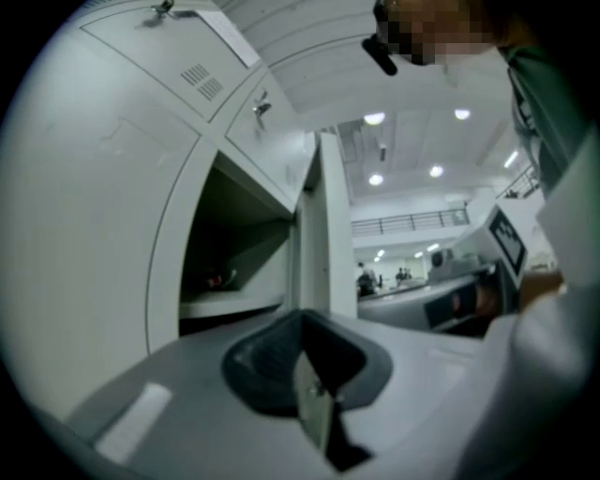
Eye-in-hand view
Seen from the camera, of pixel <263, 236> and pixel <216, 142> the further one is pixel <263, 236>.
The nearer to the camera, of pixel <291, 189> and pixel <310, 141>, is pixel <291, 189>.
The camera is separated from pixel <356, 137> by 146.5in.
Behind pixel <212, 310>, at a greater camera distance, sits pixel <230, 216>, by 8.8in.
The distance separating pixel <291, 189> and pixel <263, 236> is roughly 7.0in.
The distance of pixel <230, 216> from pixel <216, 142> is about 10.9in.
